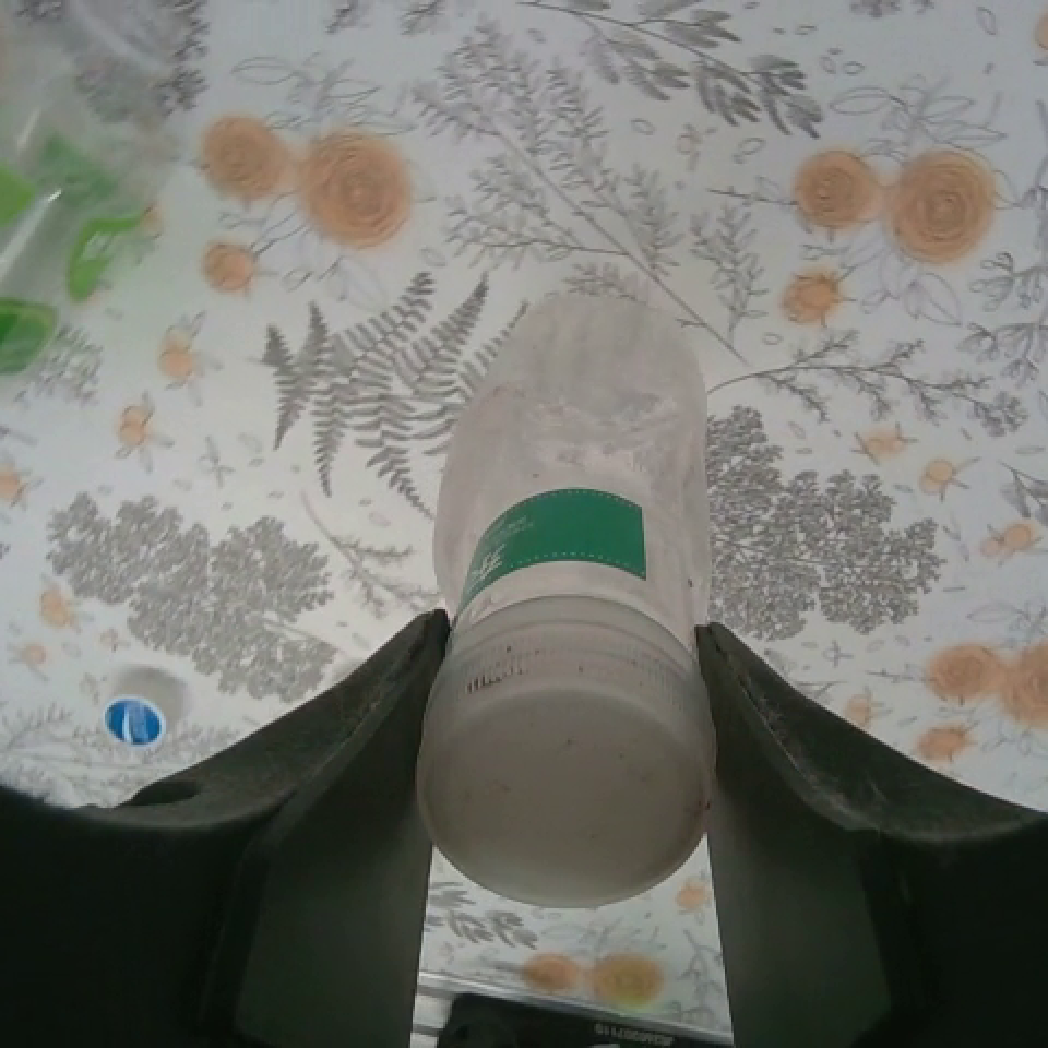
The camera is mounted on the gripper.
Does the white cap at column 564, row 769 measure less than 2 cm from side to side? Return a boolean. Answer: false
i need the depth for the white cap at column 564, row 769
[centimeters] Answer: 10.9 cm
